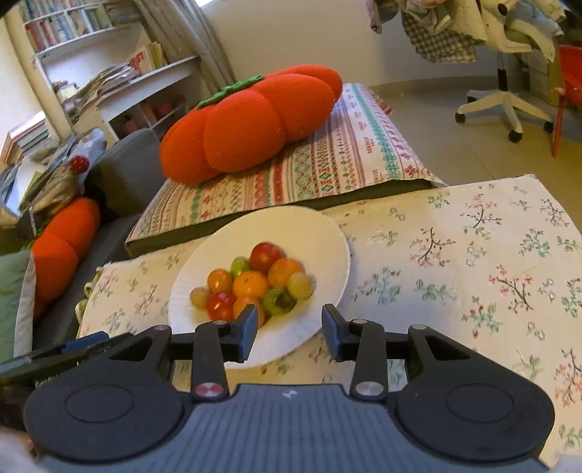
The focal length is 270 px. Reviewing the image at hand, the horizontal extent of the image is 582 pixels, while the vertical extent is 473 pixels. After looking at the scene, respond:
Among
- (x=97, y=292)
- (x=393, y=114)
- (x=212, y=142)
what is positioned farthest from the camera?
(x=393, y=114)

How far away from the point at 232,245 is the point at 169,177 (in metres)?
0.201

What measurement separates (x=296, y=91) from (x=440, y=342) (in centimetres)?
37.4

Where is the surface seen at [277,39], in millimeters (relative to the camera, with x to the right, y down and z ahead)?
(-79, -1383, 1416)

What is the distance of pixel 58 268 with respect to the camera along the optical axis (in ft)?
1.284

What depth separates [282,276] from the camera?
27.2 centimetres

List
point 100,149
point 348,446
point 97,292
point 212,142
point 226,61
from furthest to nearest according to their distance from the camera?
point 226,61 → point 100,149 → point 97,292 → point 212,142 → point 348,446

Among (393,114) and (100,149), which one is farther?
(393,114)

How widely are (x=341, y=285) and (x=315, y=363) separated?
7.6cm

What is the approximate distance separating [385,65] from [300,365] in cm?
187.3

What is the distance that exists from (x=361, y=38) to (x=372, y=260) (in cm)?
173.7

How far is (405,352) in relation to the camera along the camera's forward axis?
8.5 cm

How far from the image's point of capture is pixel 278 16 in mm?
1288

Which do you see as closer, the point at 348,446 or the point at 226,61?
the point at 348,446

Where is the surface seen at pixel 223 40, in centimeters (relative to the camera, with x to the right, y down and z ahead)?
(-46.2, -145.1, 145.6)

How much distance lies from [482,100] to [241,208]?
1290 millimetres

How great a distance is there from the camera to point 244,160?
0.373 metres

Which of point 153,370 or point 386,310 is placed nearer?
point 153,370

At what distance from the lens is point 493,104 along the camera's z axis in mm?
872

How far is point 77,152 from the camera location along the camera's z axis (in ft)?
1.656

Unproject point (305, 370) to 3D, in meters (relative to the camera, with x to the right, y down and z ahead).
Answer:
(0.015, 0.112, 0.229)

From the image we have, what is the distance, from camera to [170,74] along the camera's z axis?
1240mm

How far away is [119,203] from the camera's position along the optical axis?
59.0cm
